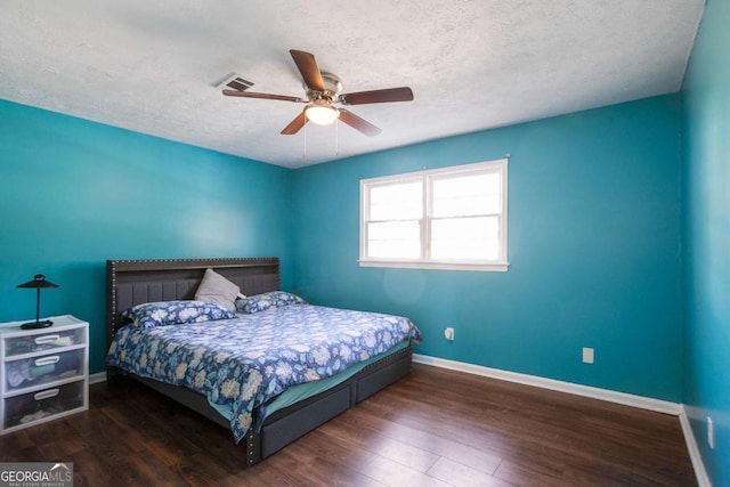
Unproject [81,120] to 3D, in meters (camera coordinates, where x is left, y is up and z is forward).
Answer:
(2.78, 1.21, 3.36)

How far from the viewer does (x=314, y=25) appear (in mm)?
1945

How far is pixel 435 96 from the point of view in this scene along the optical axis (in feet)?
9.34

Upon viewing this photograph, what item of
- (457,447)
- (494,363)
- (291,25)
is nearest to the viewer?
(291,25)

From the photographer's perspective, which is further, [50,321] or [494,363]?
[494,363]

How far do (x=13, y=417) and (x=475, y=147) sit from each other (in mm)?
4587

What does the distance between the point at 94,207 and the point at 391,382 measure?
3.46 meters

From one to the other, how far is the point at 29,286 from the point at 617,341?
4.76 meters

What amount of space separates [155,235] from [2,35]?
2.18 meters

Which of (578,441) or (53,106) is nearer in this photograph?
(578,441)

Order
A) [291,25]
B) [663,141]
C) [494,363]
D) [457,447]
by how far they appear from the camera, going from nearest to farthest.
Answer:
[291,25] → [457,447] → [663,141] → [494,363]

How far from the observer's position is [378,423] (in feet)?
8.61

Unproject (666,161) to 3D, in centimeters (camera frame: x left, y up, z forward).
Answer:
(-244, 66, 277)

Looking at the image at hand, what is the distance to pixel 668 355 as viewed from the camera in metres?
2.74

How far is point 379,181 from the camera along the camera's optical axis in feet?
14.8

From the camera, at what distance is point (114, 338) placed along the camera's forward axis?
330cm

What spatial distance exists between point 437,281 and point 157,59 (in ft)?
10.6

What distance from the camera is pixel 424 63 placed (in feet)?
7.68

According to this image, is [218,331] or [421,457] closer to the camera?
[421,457]

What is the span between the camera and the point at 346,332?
305cm

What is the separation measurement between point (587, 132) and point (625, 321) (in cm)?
168

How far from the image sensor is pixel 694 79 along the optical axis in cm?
211

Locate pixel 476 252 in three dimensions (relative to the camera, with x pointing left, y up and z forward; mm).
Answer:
(-1219, -100, 3756)
